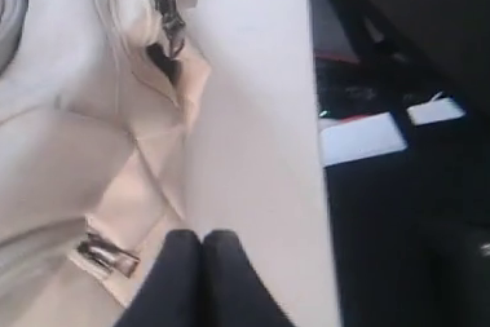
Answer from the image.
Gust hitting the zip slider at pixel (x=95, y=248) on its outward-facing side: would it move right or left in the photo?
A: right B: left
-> A: right
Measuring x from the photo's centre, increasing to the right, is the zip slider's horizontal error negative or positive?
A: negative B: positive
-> A: negative
